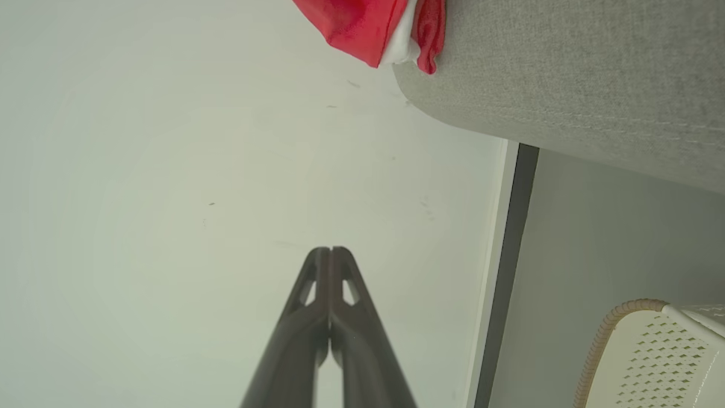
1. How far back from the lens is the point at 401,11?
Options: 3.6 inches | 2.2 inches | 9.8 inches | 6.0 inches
9.8 inches
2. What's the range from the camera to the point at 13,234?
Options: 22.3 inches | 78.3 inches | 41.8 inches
22.3 inches
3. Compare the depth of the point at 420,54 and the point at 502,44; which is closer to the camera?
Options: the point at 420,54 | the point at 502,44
the point at 502,44
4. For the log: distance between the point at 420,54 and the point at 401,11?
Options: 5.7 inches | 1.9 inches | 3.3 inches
1.9 inches
